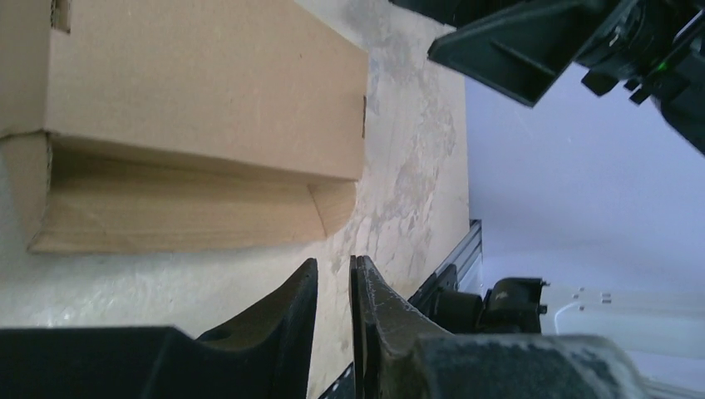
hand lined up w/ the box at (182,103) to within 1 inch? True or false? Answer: false
